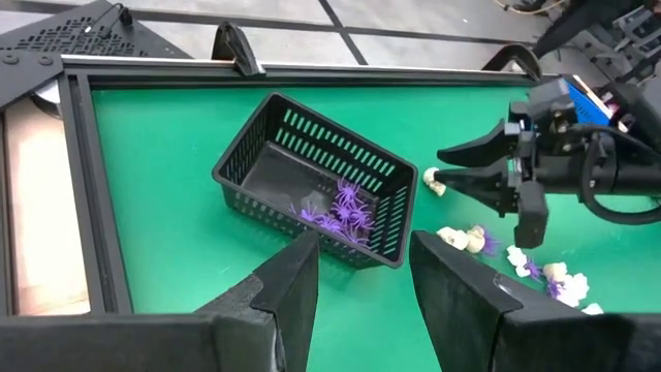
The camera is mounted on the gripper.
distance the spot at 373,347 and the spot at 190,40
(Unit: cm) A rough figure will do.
Roughly 161cm.
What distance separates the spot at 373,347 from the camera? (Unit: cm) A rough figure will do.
Its depth is about 27cm.
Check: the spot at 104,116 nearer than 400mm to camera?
Yes.
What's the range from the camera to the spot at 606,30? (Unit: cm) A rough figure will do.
That's 330cm.
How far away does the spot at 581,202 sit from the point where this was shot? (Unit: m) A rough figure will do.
Around 0.31m.
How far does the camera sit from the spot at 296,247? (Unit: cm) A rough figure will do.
The camera is 9cm from the spot at 296,247.
